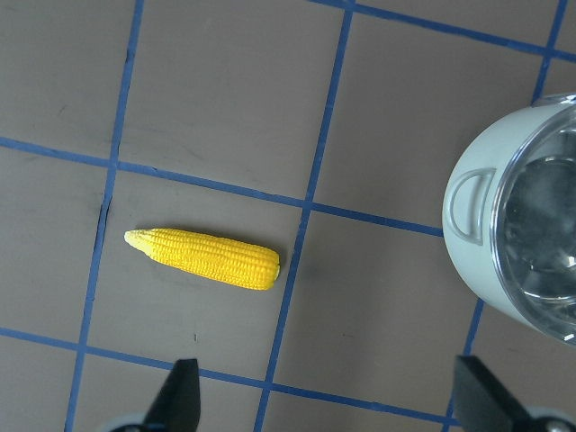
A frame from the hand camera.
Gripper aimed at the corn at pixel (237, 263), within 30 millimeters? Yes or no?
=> No.
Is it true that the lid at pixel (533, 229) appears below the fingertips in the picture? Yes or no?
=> No.
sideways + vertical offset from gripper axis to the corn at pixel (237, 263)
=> It's 7.3 centimeters left and 2.7 centimeters down in the gripper's frame.
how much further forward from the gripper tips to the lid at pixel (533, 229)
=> 32.4 centimeters ahead.
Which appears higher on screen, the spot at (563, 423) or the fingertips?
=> In the 2D image, the fingertips appear higher than the spot at (563, 423).
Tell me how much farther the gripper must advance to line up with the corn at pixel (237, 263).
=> The corn at pixel (237, 263): 31.0 centimeters.
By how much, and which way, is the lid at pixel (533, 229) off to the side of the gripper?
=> From here, 26.9 centimeters right.
